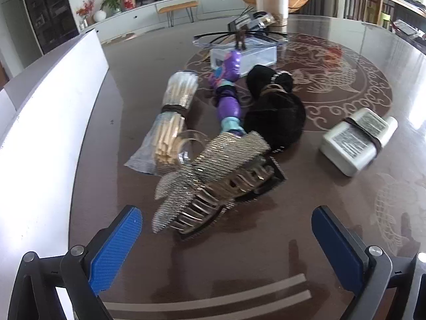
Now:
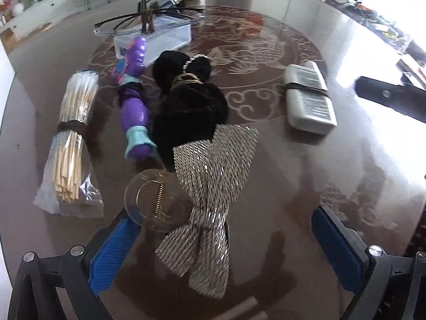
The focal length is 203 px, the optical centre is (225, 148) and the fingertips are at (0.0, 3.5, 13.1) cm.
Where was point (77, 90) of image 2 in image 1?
[181, 84]
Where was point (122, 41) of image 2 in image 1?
[218, 53]
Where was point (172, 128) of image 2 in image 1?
[261, 123]
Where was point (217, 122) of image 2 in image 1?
[298, 124]
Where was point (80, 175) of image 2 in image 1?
[180, 146]
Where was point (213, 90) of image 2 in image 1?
[295, 99]
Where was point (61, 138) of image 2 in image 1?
[165, 115]
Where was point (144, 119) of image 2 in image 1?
[237, 113]
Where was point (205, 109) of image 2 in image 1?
[289, 110]
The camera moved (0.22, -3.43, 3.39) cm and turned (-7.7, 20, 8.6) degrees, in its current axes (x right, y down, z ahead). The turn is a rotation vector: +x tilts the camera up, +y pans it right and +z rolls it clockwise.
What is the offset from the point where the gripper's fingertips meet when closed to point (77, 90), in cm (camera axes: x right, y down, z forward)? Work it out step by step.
Same point in image 1: (181, 84)
Lens distortion: too large to triangulate
Estimated depth ≈ 14.8 cm
Right of the camera ≈ -13.9 cm
Down from the camera ≈ -5.5 cm
From the fingertips = (right, down, depth) - fingertips = (-13.9, -5.5, 14.8) - (0.0, 3.5, 13.1) = (-13.9, -9.0, 1.7) cm
Between the fingers? no
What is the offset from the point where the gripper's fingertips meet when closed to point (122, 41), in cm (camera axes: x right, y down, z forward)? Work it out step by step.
Same point in image 1: (218, 53)
Lens distortion: too large to triangulate
Estimated depth ≈ 20.2 cm
Right of the camera ≈ -12.7 cm
Down from the camera ≈ -13.3 cm
From the fingertips = (right, down, depth) - fingertips = (-12.7, -13.3, 20.2) - (0.0, 3.5, 13.1) = (-12.7, -16.8, 7.1) cm
Between the fingers? no
